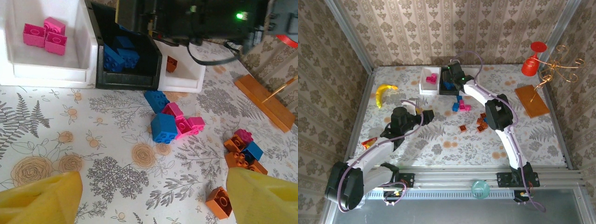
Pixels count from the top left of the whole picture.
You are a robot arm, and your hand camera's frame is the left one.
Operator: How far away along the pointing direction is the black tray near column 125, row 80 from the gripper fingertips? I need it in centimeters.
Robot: 23.9 cm
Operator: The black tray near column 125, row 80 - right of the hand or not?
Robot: no
